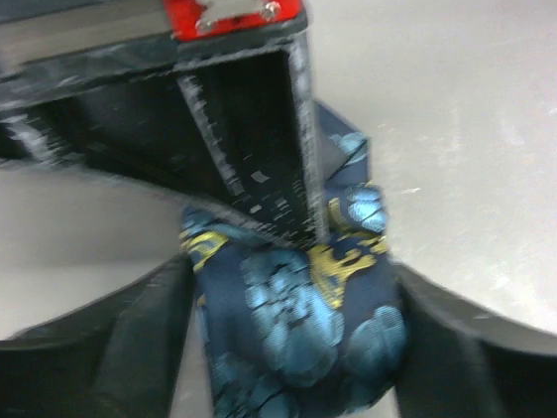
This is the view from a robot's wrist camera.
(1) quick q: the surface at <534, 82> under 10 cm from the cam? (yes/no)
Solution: No
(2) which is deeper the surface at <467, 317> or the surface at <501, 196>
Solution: Between the surface at <467, 317> and the surface at <501, 196>, the more distant from the lens is the surface at <501, 196>.
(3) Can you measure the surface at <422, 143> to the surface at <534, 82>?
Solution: The real-world distance between the surface at <422, 143> and the surface at <534, 82> is approximately 6.1 cm.
